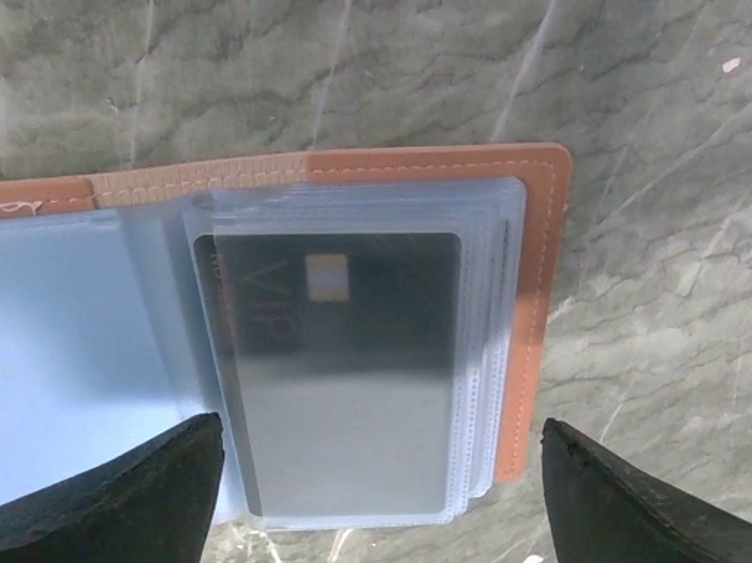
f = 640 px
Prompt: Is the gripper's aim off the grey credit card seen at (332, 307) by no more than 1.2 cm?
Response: no

